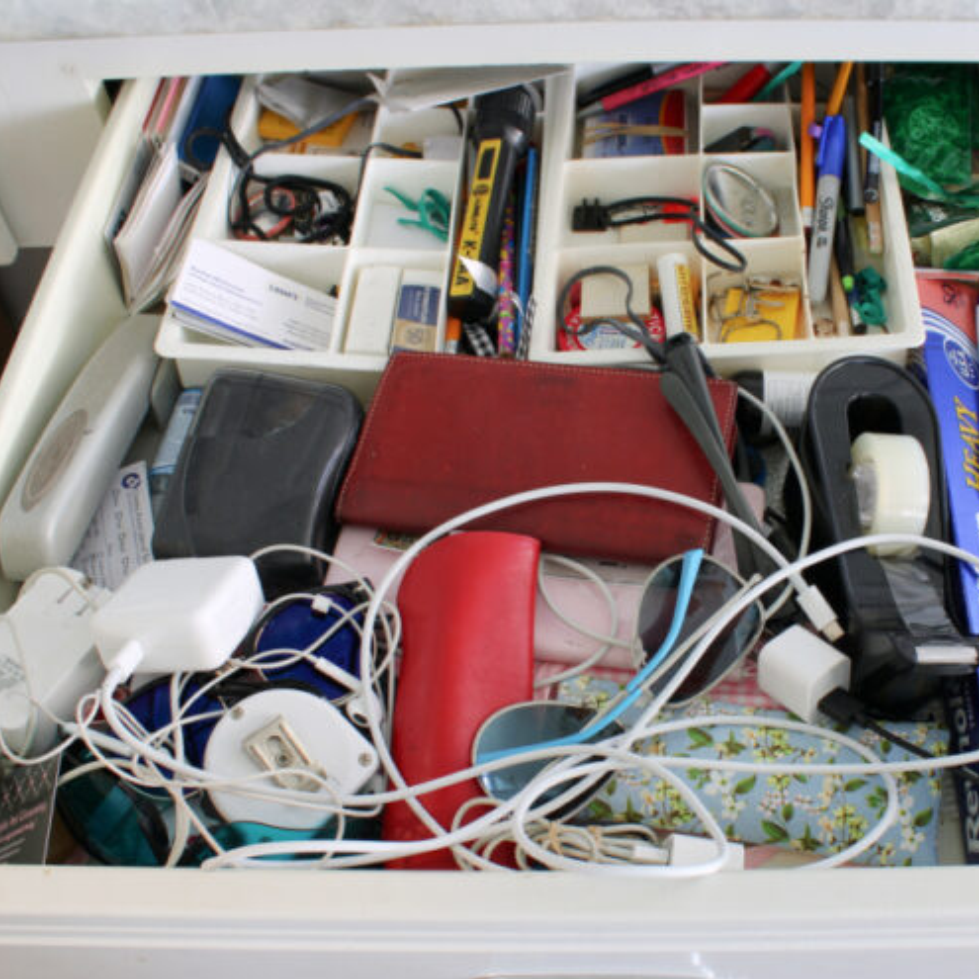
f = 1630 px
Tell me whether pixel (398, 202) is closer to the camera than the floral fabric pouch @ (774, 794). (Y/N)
N.
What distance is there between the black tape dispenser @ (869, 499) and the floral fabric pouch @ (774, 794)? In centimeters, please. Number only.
14.8
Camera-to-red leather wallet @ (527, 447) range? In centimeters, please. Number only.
83.0
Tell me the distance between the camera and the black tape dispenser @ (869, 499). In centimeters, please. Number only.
78.4
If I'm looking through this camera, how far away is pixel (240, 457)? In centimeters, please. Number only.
83.8
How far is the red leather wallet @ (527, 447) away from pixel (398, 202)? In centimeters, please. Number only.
23.3
